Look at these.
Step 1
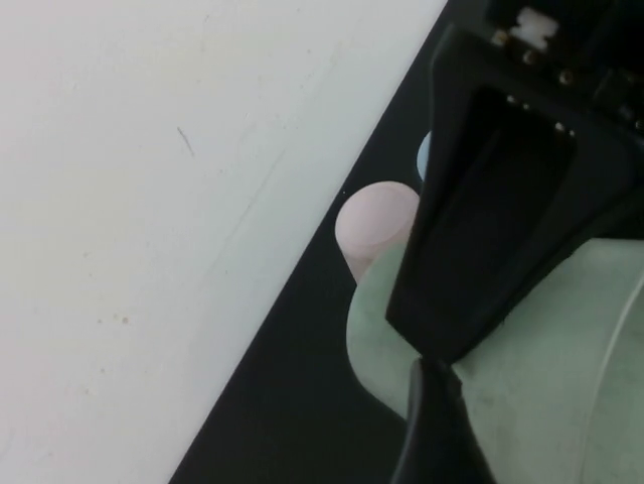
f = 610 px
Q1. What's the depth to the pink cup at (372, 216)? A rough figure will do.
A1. 16 in.

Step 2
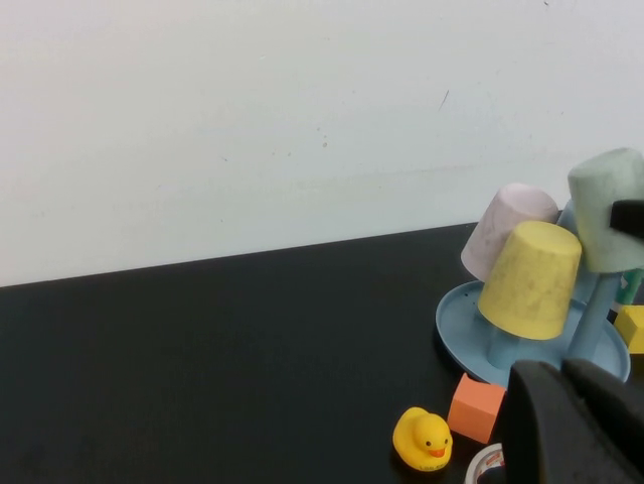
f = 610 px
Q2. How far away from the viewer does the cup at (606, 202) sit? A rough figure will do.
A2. 19 in.

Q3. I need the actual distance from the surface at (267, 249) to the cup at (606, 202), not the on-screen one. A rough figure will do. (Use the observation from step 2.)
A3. 15 in.

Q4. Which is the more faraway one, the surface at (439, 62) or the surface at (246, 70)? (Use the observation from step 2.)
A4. The surface at (439, 62).

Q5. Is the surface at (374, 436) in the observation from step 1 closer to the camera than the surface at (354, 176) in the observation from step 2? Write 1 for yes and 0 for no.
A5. 1

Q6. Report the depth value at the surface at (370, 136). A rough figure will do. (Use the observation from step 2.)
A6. 28 in.

